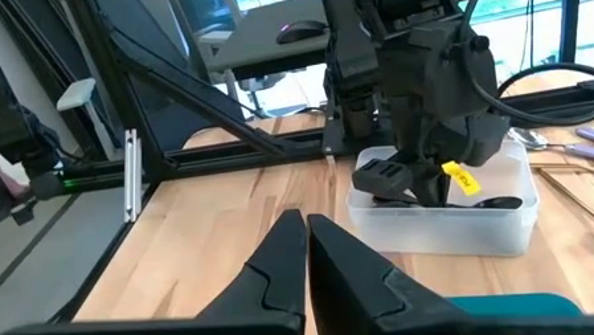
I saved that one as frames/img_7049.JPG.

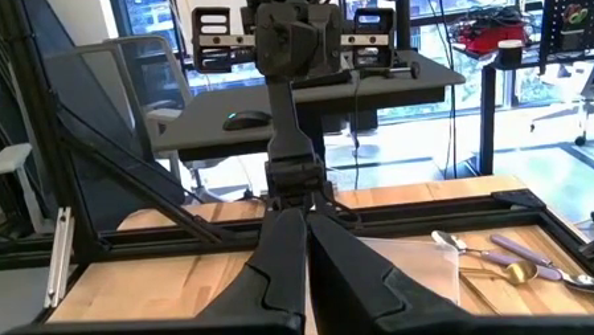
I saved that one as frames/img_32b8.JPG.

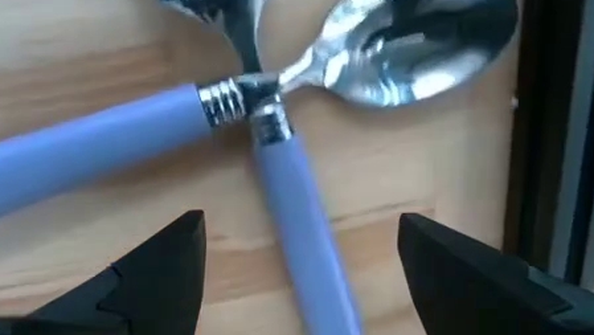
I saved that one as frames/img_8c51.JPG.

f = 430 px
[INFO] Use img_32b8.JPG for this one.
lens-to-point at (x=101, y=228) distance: 76.7 cm
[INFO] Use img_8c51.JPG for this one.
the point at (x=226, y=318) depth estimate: 14.1 cm
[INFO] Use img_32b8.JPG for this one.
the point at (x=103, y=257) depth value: 70.9 cm
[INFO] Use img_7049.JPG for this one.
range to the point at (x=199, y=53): 207.4 cm
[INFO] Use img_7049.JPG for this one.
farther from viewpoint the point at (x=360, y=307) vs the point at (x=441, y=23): the point at (x=441, y=23)
